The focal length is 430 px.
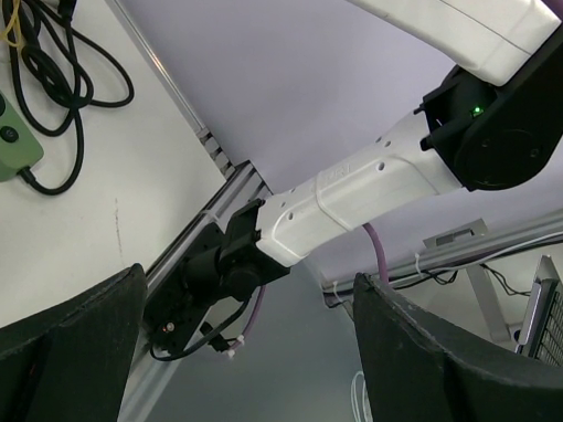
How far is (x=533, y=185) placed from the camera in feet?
2.232

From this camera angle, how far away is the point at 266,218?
44.0 centimetres

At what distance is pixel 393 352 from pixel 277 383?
55.9 centimetres

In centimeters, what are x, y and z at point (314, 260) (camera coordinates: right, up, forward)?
(6.2, -9.6, 84.2)

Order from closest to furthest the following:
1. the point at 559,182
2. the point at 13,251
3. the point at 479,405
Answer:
the point at 479,405 → the point at 13,251 → the point at 559,182

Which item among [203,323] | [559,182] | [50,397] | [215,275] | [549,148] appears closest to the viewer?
[50,397]

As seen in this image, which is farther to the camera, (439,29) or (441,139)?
(441,139)

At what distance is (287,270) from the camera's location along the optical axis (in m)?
0.455

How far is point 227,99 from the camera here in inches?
28.64

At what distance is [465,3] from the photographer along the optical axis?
0.262 meters

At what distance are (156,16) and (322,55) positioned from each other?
0.274 meters

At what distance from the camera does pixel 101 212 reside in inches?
18.66

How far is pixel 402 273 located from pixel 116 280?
0.696 meters

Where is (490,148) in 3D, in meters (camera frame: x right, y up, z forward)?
(0.144, 0.043, 0.305)

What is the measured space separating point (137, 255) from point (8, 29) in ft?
0.892

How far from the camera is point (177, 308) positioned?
49.3 cm

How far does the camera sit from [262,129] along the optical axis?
2.429 feet

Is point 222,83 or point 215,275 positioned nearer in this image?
point 215,275

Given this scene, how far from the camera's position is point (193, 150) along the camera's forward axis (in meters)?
0.659

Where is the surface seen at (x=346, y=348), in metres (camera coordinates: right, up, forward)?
(0.124, -0.265, 0.826)

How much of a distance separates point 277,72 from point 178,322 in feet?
1.350

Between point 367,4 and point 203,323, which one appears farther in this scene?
point 203,323

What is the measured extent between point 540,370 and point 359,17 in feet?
2.049
